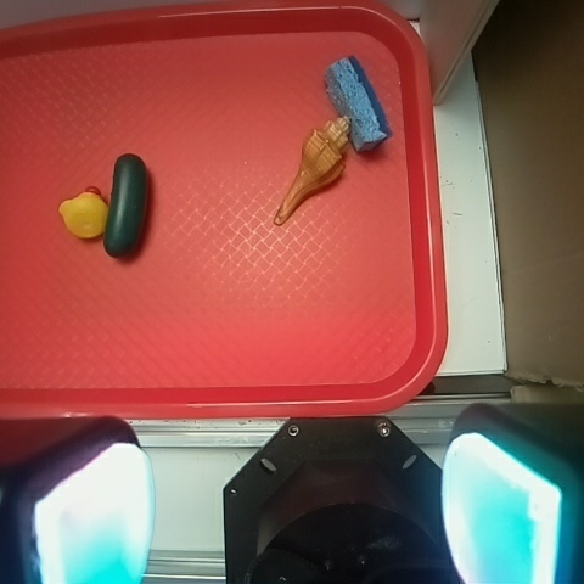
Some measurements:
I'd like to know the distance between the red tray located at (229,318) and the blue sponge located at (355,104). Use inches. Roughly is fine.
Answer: Approximately 7 inches
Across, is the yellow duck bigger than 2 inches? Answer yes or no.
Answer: No
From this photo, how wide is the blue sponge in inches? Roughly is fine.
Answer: Approximately 1 inch
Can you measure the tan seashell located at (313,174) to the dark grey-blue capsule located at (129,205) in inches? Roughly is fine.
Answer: Approximately 5 inches
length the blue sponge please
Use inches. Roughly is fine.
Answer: Approximately 3 inches
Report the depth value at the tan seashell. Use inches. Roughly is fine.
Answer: Approximately 11 inches
